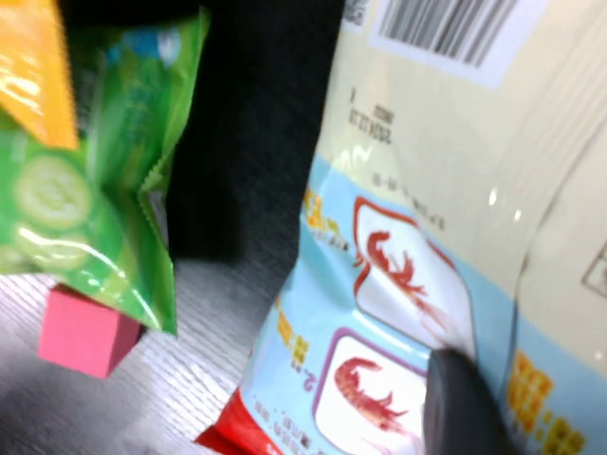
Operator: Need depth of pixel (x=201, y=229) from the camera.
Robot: 25.7 centimetres
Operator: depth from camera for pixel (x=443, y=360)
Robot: 10.8 centimetres
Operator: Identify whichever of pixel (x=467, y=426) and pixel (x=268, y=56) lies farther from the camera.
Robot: Pixel (x=268, y=56)
